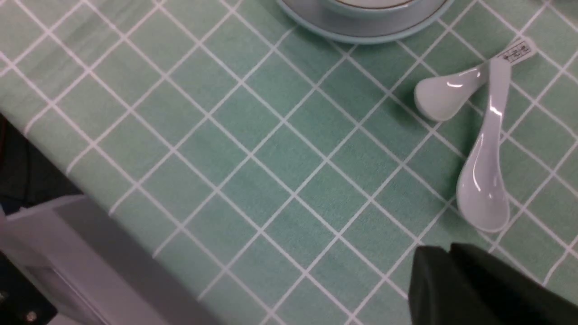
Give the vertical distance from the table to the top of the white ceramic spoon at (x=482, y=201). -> 0.8 inches
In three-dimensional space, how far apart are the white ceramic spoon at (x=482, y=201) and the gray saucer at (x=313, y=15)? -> 7.9 inches
